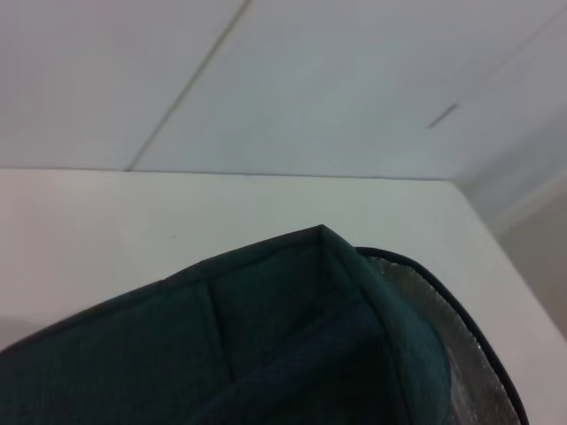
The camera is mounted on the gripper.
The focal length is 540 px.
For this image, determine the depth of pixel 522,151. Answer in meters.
0.940 m
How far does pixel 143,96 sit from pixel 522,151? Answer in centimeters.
75.5 cm
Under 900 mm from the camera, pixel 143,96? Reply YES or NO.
YES
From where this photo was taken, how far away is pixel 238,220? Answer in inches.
20.1 in
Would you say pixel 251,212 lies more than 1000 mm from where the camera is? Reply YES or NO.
NO
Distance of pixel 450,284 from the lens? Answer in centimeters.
70.0 cm
